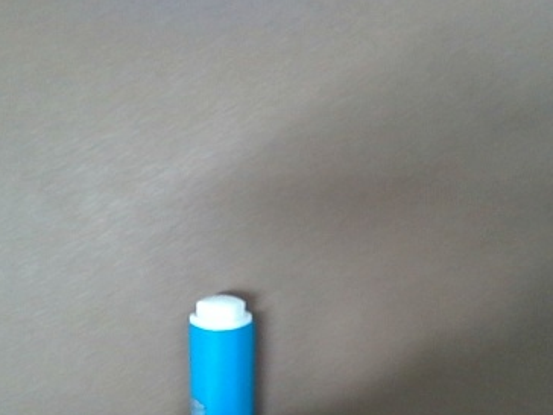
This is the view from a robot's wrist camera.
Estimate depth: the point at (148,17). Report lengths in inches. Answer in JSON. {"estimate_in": 6}
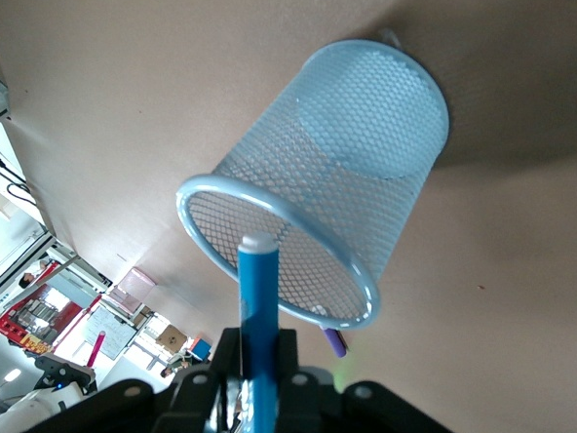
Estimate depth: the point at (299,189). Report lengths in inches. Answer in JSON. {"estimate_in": 5}
